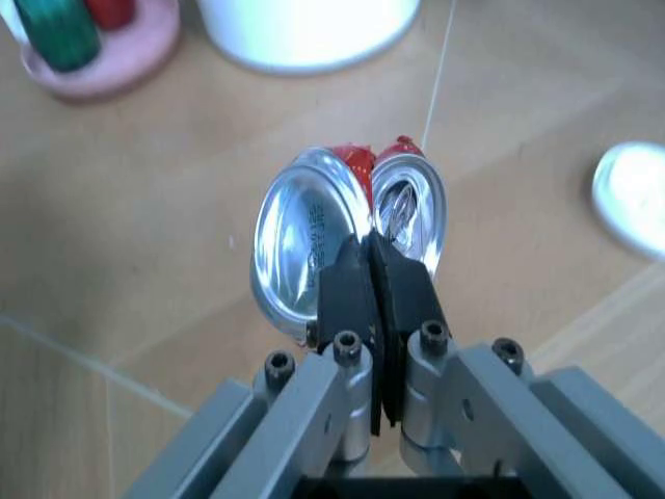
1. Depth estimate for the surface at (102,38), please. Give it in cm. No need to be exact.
51 cm.
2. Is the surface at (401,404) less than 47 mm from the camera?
No.
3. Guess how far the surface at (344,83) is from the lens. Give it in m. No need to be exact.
0.45 m.
